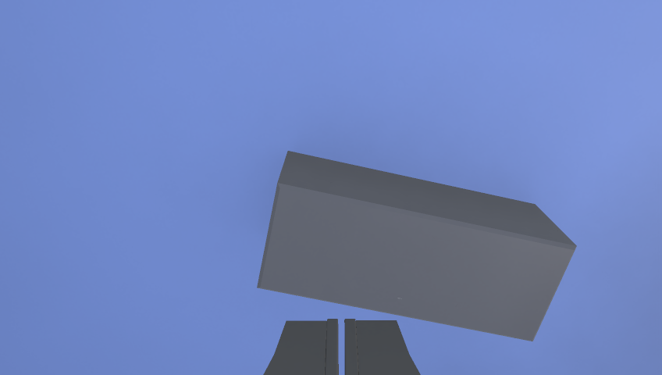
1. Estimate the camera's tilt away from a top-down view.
21 degrees
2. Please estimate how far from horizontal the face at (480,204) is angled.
90 degrees
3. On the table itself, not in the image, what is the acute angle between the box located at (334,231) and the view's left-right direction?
13 degrees
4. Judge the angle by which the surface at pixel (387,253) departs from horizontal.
0 degrees
